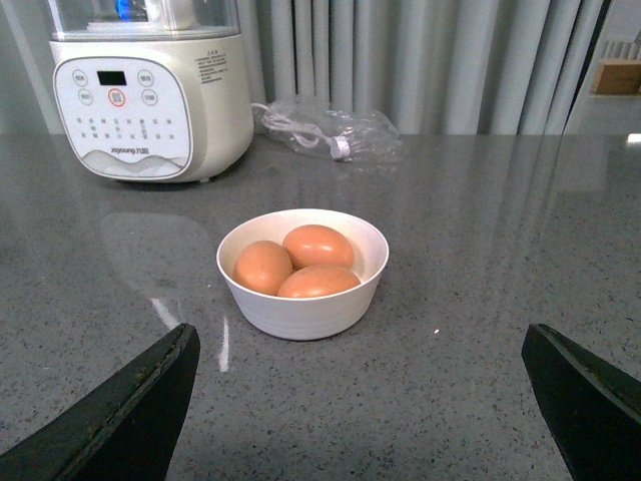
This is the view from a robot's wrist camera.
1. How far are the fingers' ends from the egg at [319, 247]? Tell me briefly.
19.2 centimeters in a straight line.
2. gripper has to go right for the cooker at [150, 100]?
No.
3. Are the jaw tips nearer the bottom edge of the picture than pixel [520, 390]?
No.
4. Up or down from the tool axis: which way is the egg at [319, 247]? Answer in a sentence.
In the tool frame, pointing straight at the egg at [319, 247] requires the gripper to move down.
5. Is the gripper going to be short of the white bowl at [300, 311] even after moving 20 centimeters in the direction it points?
No.
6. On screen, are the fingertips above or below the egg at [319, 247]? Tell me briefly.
In the picture, the fingertips are below the egg at [319, 247].
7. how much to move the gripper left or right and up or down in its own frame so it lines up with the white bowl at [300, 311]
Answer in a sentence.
You'd move 2.0 centimeters to the left and 8.0 centimeters down.
